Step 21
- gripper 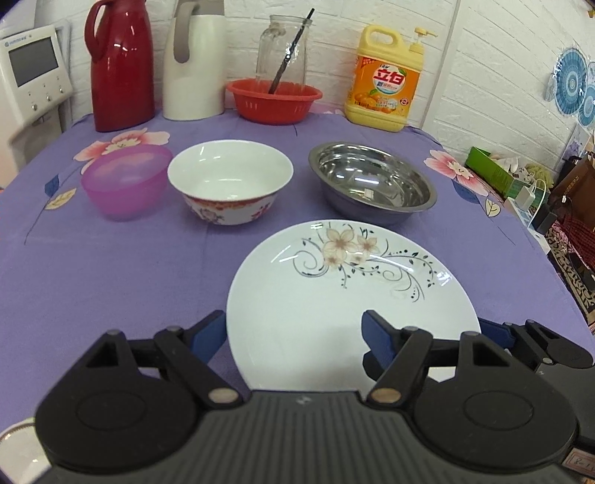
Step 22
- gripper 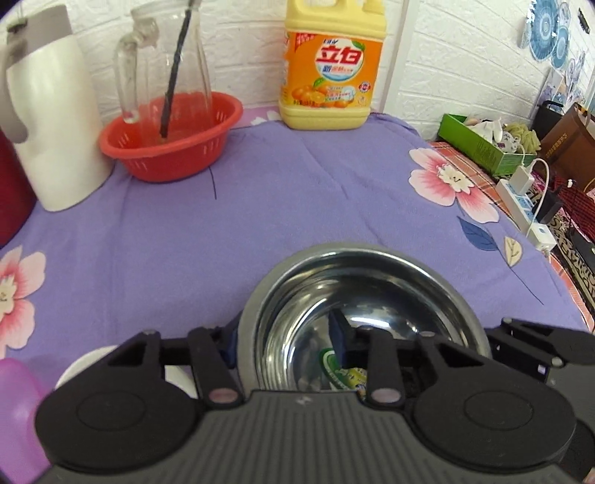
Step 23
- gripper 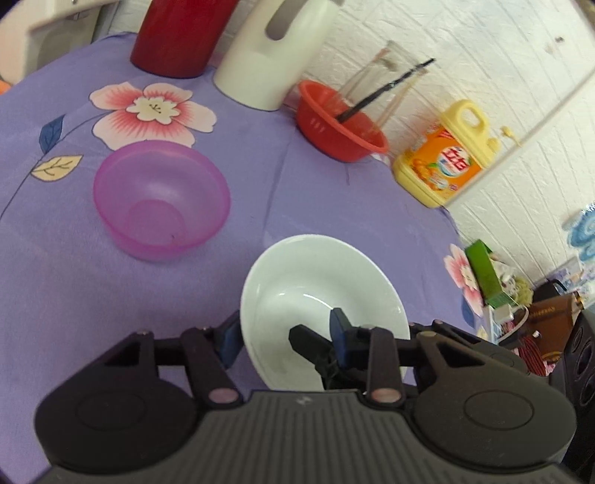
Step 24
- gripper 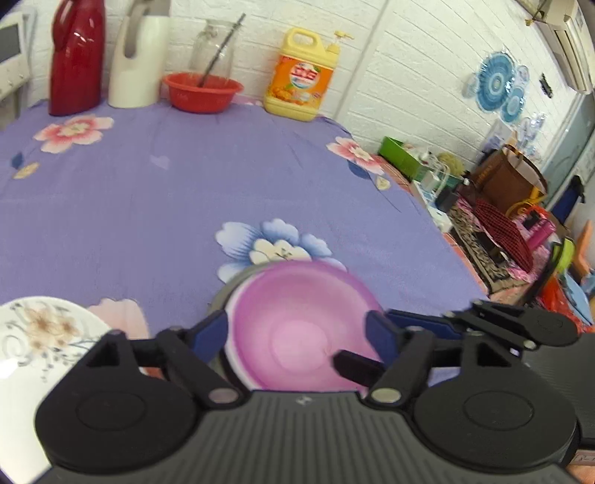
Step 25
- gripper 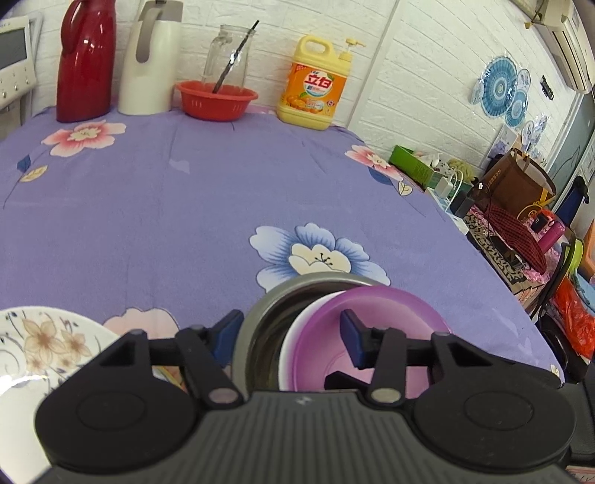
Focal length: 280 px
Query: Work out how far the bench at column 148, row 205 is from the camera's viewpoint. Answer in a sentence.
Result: It's about 0.254 meters away.
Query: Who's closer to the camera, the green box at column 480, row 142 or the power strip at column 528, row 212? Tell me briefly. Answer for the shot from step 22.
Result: Should be the power strip.
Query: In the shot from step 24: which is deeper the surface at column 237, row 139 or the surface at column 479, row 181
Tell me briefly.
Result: The surface at column 479, row 181, by depth.
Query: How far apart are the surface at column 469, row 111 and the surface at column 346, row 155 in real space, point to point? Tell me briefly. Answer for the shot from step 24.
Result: Close to 0.812 meters.
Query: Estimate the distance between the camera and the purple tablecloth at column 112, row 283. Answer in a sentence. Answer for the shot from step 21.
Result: It's roughly 0.179 meters from the lens.
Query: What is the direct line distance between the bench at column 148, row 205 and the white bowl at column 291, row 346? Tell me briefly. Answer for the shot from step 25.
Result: Looks like 0.223 meters.
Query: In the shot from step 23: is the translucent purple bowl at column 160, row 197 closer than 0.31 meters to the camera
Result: Yes
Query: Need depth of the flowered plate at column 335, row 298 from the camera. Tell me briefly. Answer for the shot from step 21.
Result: Depth: 0.208 meters.
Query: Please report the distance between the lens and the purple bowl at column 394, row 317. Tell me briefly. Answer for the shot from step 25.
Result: Roughly 0.153 meters from the viewpoint.
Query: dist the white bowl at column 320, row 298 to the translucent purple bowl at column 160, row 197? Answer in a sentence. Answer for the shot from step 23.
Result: It comes to 0.155 meters.
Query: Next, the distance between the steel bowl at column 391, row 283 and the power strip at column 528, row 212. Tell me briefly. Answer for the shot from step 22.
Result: Somewhere around 0.492 meters.
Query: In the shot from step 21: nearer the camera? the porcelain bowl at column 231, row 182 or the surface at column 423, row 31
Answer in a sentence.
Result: The porcelain bowl at column 231, row 182 is the nearer one.
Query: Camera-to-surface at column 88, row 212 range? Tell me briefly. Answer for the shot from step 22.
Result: Somewhere near 0.247 meters.
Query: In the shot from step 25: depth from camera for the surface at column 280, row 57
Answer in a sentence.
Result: That's 0.600 meters.
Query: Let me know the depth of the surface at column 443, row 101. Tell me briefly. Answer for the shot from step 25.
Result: Roughly 0.847 meters.
